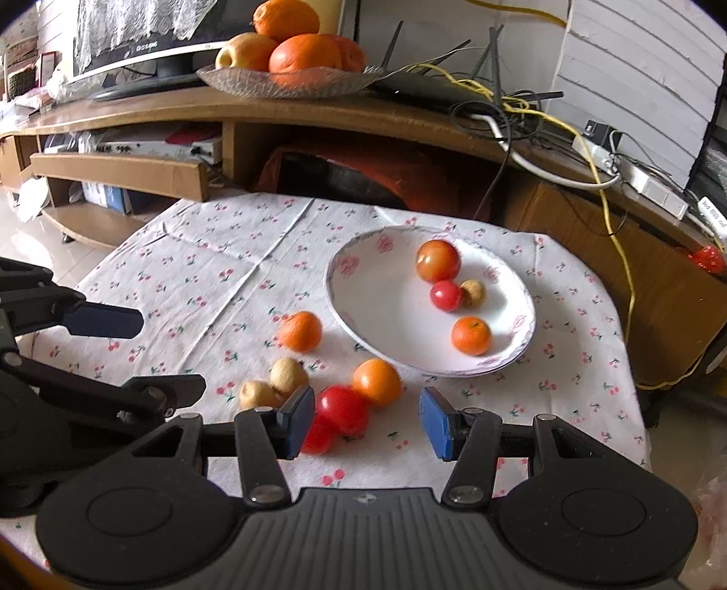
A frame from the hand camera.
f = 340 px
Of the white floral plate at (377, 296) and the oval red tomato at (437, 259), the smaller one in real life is the oval red tomato.
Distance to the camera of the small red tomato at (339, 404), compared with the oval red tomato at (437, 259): closer.
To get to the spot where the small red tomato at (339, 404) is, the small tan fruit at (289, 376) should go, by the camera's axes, 3.4 cm right, 1.6 cm down and 1.1 cm back.
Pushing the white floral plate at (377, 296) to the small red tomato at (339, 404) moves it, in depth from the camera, closer
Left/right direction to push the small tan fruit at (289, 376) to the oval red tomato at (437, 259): right.
